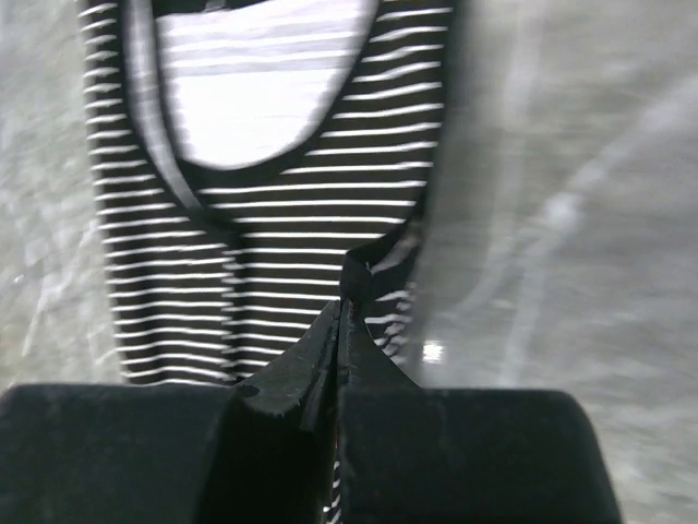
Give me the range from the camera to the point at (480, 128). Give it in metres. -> Around 0.217 m.
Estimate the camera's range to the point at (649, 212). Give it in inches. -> Around 7.8 in.
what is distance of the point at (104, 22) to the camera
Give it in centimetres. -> Around 27.9 cm.
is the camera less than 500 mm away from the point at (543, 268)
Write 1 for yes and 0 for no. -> 1
